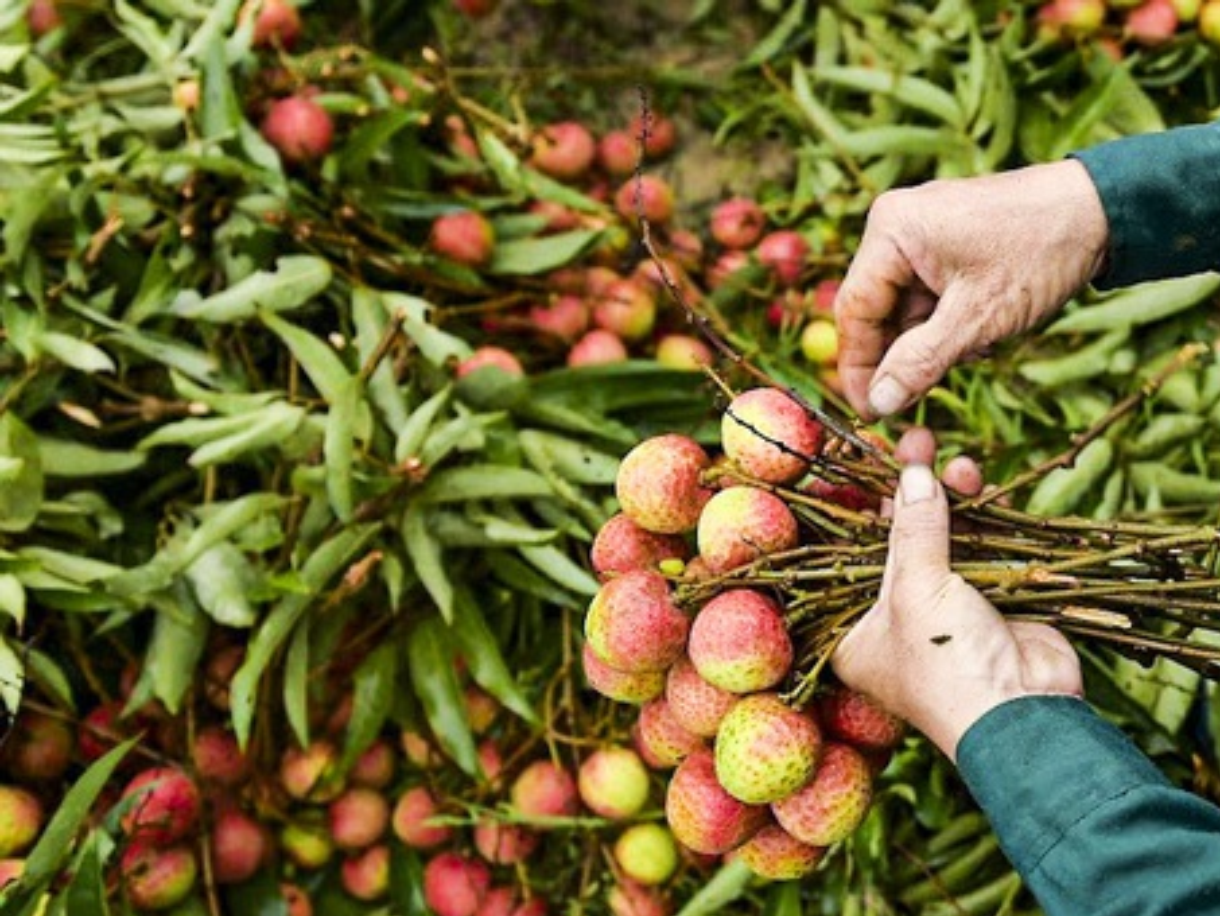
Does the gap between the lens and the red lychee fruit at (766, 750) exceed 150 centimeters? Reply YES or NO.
NO

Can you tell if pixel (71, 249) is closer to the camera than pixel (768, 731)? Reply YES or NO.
NO

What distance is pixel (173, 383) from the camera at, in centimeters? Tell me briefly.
Approximately 113.7 centimeters.

